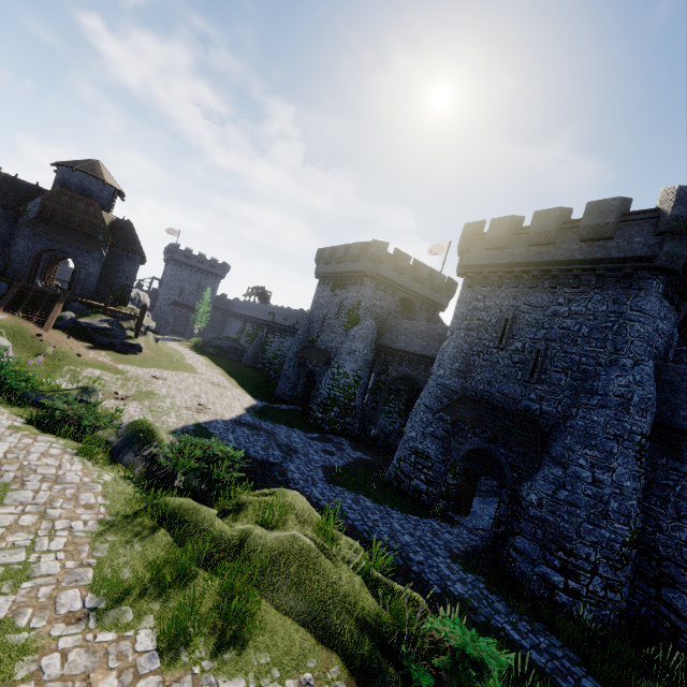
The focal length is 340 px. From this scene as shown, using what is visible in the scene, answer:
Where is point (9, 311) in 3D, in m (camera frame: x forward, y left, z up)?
(25.38, 24.70, 2.34)

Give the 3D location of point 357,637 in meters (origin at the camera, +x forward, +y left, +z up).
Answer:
(5.69, -0.24, -4.86)

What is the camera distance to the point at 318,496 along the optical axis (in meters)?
16.1

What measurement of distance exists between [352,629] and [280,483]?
36.7 feet

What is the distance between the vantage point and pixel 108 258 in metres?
35.5

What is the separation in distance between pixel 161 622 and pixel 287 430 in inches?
805

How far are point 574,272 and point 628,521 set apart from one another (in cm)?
1073

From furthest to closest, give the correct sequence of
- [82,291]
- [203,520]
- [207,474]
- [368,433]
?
[82,291] > [368,433] > [207,474] > [203,520]

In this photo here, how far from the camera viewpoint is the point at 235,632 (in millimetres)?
5223

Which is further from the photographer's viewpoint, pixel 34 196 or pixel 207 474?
pixel 34 196

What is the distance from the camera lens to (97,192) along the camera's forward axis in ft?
113

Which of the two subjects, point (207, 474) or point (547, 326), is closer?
point (207, 474)

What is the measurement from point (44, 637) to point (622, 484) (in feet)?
56.0

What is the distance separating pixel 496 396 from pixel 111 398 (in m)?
21.6

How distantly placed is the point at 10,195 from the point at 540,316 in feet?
145

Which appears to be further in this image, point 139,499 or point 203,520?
point 139,499

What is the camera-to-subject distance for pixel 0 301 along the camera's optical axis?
2552cm

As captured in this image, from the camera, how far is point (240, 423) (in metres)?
22.9

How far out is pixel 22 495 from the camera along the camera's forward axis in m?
6.73

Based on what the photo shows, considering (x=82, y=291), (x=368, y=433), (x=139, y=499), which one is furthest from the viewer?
(x=82, y=291)

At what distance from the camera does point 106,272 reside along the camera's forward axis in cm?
3559

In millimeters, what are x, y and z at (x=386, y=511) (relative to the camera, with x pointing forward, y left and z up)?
(16844, -2132, -8238)

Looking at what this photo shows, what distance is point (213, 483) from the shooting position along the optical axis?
9.55 meters
